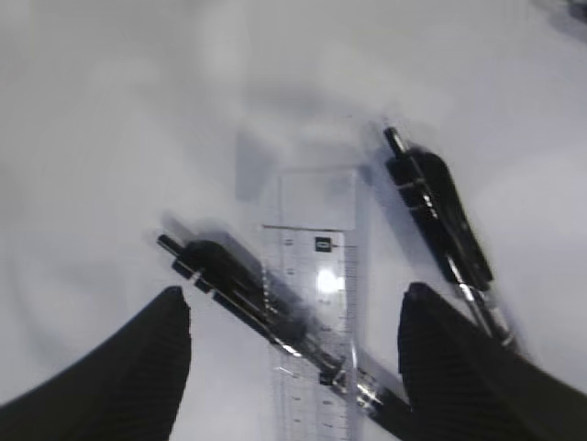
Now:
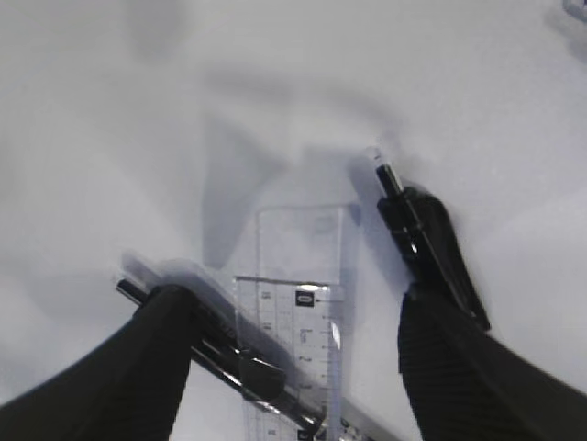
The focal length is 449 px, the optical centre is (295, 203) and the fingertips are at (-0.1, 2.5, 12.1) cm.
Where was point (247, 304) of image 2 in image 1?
[272, 251]
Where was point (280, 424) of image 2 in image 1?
[302, 367]
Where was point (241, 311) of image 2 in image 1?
[267, 258]
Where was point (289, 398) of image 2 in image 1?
[310, 344]
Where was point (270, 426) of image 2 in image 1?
[293, 369]
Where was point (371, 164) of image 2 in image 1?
[379, 127]
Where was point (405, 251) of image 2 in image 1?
[411, 204]
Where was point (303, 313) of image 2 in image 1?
[321, 258]
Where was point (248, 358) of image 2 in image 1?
[273, 307]
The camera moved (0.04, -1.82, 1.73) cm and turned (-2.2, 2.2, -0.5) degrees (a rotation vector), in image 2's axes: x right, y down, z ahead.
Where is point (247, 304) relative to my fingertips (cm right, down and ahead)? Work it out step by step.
Same point in image 1: (272, 251)
Lens distortion: small
With the camera's turn undone = (272, 251) rotated by (2.2, -2.2, 0.5) degrees = (254, 233)
Disparity in y = 233 − 304 = -71 px
Pixels from centre = 233 − 203 = 30 px
Depth = (focal length × move down − pixels from centre × move ahead) ÷ disparity = (449 × (-1.82) − 30 × 1.73) ÷ (-71) = (-817.18 − 51.9) ÷ (-71) = -869.08 ÷ (-71) = 12.2 cm
Right of the camera = (x − centre x) × depth ÷ focal length = (247 − 295) × 12.2 ÷ 449 = -1.3 cm
Down from the camera = (y − centre y) × depth ÷ focal length = (304 − 203) × 12.2 ÷ 449 = 2.7 cm
Offset = (right, down, depth) − fingertips = (-1.3, 2.7, 12.2) − (-0.1, 2.5, 12.1) = (-1.2, 0.2, 0.1) cm
Would closing now pinch that exact spot? yes
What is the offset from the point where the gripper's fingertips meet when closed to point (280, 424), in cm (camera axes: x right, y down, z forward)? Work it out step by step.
Same point in image 1: (302, 367)
Lens distortion: small
With the camera's turn undone = (302, 367) rotated by (2.2, -2.2, 0.5) degrees = (283, 348)
Disparity in y = 348 − 424 = -76 px
Pixels from centre = 348 − 203 = 145 px
Depth = (focal length × move down − pixels from centre × move ahead) ÷ disparity = (449 × (-1.82) − 145 × 1.73) ÷ (-76) = (-817.18 − 250.85) ÷ (-76) = -1068.03 ÷ (-76) = 14.1 cm
Right of the camera = (x − centre x) × depth ÷ focal length = (280 − 295) × 14.1 ÷ 449 = -0.5 cm
Down from the camera = (y − centre y) × depth ÷ focal length = (424 − 203) × 14.1 ÷ 449 = 6.9 cm
Offset = (right, down, depth) − fingertips = (-0.5, 6.9, 14.1) − (-0.1, 2.5, 12.1) = (-0.4, 4.4, 2.0) cm
Would closing now pinch that exact spot? no
